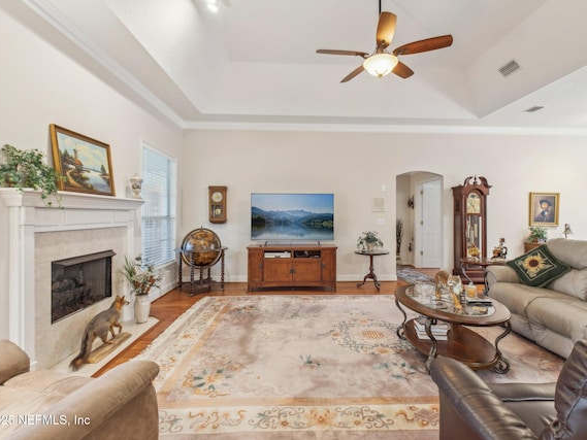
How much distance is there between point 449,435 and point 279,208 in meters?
3.93

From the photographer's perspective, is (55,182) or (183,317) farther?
(183,317)

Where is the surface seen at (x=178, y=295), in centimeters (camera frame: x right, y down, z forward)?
(-181, 120, 425)

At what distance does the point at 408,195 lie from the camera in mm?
6904

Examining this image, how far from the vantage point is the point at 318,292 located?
4.34 m

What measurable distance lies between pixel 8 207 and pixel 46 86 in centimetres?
108

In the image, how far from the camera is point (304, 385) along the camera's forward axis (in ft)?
6.40

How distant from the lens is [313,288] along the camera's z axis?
4600 mm

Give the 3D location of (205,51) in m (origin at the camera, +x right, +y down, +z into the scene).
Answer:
(-1.17, -2.27, 3.59)

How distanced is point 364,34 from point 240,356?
163 inches

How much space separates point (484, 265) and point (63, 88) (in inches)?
213

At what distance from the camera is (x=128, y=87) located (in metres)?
3.27

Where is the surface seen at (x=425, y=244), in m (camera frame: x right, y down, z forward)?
(3.28, 0.62, 6.32)

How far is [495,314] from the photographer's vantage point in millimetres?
1962

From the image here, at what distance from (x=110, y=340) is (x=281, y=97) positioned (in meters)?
4.02

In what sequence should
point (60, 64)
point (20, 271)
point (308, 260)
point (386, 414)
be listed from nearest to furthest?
1. point (386, 414)
2. point (20, 271)
3. point (60, 64)
4. point (308, 260)

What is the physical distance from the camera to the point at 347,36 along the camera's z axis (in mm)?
3534

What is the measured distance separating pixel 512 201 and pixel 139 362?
20.7ft

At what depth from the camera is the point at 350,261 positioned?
498 centimetres

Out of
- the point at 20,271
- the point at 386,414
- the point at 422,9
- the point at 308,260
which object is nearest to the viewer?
the point at 386,414

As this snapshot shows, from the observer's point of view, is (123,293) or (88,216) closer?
(88,216)

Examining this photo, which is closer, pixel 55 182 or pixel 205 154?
pixel 55 182

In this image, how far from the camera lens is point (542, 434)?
2.34 ft
